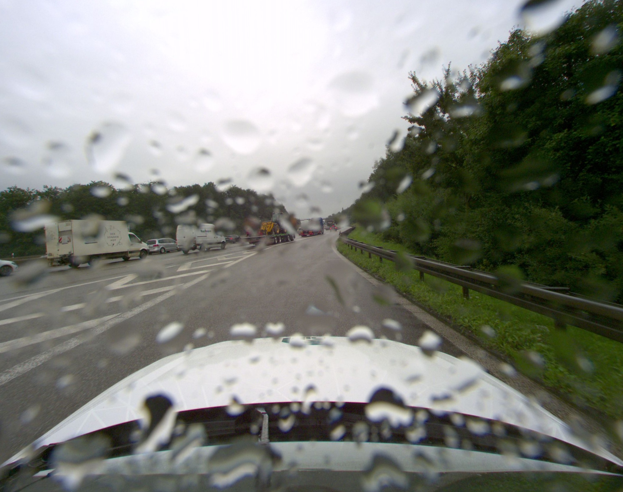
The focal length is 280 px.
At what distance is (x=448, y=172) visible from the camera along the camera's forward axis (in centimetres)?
1530

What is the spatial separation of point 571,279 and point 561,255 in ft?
2.31

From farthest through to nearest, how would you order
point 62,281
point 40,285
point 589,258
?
point 62,281
point 40,285
point 589,258

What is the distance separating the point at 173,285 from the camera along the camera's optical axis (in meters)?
8.14

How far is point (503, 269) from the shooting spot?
34.6 ft

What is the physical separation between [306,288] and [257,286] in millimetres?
1343

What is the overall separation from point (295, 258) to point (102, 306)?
33.8 feet

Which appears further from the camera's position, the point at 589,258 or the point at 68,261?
the point at 68,261

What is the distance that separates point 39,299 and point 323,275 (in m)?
7.74

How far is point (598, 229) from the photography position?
18.4 ft

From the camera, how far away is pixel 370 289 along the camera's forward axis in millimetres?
7193

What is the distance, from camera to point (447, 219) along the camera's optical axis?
1528 centimetres

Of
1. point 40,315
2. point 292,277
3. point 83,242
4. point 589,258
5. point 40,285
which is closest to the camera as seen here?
point 40,315

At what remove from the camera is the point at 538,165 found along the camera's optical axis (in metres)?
8.05

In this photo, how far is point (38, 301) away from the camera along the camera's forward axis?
23.2ft

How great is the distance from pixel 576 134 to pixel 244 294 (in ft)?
30.5

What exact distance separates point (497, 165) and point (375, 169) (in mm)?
38122

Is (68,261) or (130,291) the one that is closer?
(130,291)

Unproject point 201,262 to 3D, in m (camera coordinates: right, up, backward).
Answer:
(-5.91, -0.84, -15.09)

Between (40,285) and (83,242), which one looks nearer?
(40,285)

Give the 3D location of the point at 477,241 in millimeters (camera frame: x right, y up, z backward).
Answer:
(6949, 221, -12209)

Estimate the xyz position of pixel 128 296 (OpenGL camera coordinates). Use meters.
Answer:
(-4.53, -1.24, -6.95)

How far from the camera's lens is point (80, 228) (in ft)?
59.1
